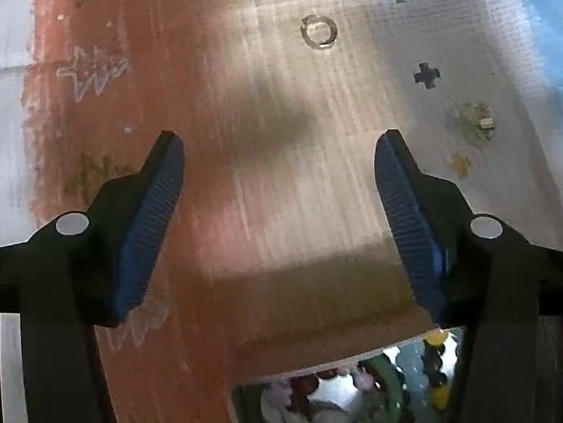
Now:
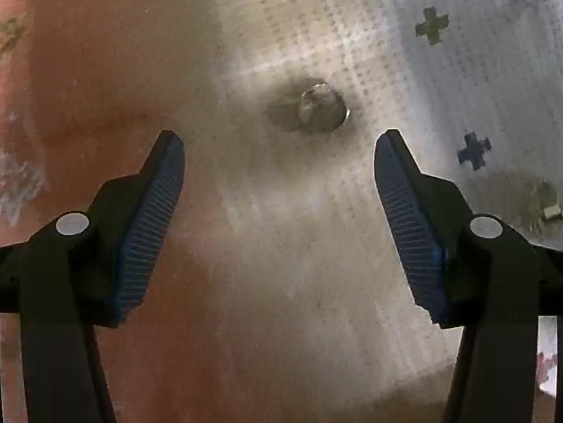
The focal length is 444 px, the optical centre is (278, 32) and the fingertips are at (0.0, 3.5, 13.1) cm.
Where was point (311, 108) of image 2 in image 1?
[313, 33]
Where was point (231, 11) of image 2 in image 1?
out of view
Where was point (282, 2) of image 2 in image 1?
out of view
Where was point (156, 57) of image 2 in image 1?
out of view
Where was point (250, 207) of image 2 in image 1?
[267, 90]
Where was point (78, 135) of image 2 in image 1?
[156, 39]
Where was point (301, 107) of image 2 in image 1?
[307, 31]
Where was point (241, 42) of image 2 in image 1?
out of view
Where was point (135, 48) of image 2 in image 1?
out of view
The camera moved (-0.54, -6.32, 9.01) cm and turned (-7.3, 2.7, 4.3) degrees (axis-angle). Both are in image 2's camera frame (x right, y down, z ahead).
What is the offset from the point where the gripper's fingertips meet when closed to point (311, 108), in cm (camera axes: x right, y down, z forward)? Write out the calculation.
In image 1: (313, 33)
Lens distortion: small
Without the rotation = (313, 33) rotated by (7.3, -2.7, -4.3) degrees = (290, -26)
Parallax in y = -26 - 108 = -134 px
Pixels from centre = -26 - 32 = -58 px
Depth = (focal length * move down - pixels from centre * move ahead) / parallax = (444 * (-6.32) - (-58) * 9.01) / (-134) = (-2806.08 - (-522.58)) / (-134) = -2283.5 / (-134) = 17.0 cm
Right of the camera = (x - centre x) * depth / focal length = (311 - 278) * 17.0 / 444 = 1.3 cm
Down from the camera = (y - centre y) * depth / focal length = (108 - 32) * 17.0 / 444 = 2.9 cm
From the fingertips = (right, down, depth) - fingertips = (1.3, 2.9, 17.0) - (0.0, 3.5, 13.1) = (1.3, -0.6, 3.9) cm
Between the fingers? no
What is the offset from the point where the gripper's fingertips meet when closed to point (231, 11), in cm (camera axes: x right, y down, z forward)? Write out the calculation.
In image 1: out of view, so can't triangulate
Depth by eye ~ 18.1 cm
Right of the camera = (x - centre x) * depth / focal length = (231 - 278) * 18.1 / 444 = -1.9 cm
Down from the camera = (y - centre y) * depth / focal length = (11 - 32) * 18.1 / 444 = -0.9 cm
From the fingertips = (right, down, depth) - fingertips = (-1.9, -0.9, 18.1) - (0.0, 3.5, 13.1) = (-1.9, -4.4, 5.0) cm
Between the fingers? no
